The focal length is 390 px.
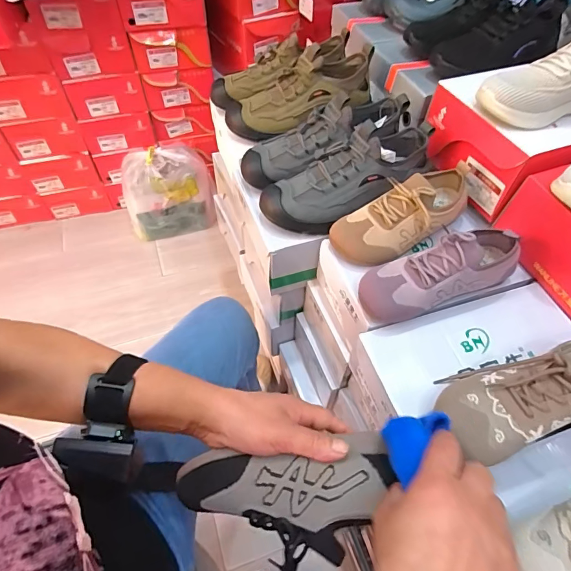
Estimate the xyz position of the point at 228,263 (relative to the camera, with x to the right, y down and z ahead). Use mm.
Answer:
(-183, -72, 1271)

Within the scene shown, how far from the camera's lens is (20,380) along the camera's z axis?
1.028ft

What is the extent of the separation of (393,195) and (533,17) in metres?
0.38

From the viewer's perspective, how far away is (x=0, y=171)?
3.966 feet

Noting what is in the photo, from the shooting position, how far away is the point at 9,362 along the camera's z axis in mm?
310

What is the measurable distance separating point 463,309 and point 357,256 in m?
0.16

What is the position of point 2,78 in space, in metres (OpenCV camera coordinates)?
(-0.742, -0.545, 1.034)

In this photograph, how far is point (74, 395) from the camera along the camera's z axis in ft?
1.07

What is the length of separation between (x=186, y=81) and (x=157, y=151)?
0.22 metres

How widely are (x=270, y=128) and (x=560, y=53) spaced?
42.1 centimetres

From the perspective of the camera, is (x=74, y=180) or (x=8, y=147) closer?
(x=8, y=147)

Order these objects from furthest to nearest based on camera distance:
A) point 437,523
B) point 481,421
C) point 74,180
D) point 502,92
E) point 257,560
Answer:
point 74,180
point 257,560
point 502,92
point 481,421
point 437,523

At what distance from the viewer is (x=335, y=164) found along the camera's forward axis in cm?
58.1

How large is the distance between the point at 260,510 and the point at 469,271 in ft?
1.15

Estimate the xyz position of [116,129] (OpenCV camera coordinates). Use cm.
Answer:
(-51.8, -47.9, 121.1)

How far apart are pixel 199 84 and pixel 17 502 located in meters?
1.21

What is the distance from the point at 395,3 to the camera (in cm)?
76.7

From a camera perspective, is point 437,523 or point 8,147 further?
point 8,147

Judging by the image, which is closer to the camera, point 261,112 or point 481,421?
point 481,421

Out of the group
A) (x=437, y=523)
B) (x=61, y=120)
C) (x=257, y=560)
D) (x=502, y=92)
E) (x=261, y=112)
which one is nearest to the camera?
(x=437, y=523)

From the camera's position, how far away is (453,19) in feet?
2.23

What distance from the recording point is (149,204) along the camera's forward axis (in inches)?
48.99

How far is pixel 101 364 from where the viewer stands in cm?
33.5
